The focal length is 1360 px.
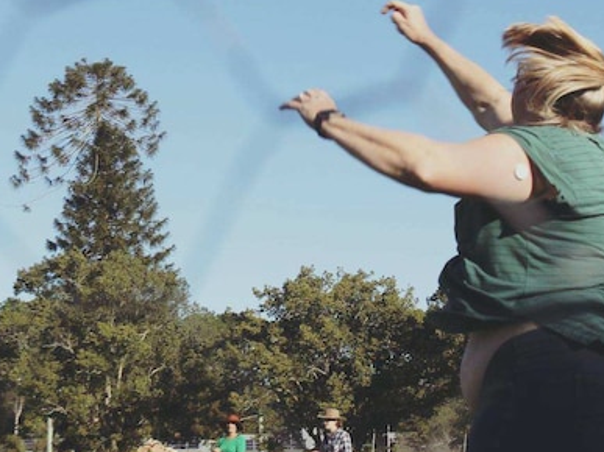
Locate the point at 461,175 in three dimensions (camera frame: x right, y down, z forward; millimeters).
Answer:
(232, -74, 1984)

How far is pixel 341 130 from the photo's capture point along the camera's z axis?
192 cm

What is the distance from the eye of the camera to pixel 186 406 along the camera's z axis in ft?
16.8

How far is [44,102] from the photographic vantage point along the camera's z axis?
10.5 ft

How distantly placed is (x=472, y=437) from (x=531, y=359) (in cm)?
17

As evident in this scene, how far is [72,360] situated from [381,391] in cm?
1529

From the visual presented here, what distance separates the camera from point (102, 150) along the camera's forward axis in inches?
123

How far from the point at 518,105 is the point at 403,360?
1550 centimetres

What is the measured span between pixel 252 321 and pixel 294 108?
236 centimetres

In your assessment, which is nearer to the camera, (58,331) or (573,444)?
(573,444)

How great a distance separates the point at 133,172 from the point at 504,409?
1.37 meters

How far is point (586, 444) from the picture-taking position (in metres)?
2.18

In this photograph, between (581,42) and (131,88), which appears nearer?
(581,42)

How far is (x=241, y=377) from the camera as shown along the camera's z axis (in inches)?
197

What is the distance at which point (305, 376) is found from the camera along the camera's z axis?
7163mm

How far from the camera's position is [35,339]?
3.20 metres

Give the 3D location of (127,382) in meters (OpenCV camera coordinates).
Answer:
(-0.46, 0.41, 3.58)

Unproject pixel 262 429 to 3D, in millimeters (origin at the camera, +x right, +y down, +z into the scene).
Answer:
(-249, 1303, 8727)

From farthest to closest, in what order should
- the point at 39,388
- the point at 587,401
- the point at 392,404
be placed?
the point at 392,404, the point at 39,388, the point at 587,401

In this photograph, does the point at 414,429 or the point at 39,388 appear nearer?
the point at 39,388

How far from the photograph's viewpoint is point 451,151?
1979 mm

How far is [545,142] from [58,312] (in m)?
1.35

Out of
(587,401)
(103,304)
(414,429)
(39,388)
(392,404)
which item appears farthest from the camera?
(414,429)
